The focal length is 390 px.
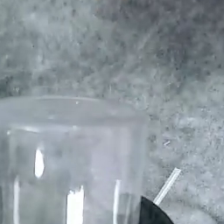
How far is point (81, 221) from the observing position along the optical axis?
12.4cm

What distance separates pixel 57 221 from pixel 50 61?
7.9 centimetres

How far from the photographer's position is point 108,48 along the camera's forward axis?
17.4 centimetres

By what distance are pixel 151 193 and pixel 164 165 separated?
0.02 meters

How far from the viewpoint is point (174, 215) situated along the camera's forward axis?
0.651ft

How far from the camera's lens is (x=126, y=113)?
0.18 m

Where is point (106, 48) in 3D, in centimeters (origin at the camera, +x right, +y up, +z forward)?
(-0.3, 2.7, 17.4)

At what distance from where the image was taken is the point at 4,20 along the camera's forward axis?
0.559ft

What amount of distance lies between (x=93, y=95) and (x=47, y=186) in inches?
2.65

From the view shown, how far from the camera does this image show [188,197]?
196 mm

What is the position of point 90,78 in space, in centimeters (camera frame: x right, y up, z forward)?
(-1.0, 1.5, 17.8)

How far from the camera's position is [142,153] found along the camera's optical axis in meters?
0.19

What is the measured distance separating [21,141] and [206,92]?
0.303 ft

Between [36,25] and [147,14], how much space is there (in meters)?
0.05

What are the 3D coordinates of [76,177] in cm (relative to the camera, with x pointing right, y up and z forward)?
(-1.1, -2.1, 12.4)

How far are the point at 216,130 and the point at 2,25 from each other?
0.11 metres

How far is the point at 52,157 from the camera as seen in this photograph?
123 millimetres

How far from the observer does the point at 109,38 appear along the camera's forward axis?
17.3 centimetres
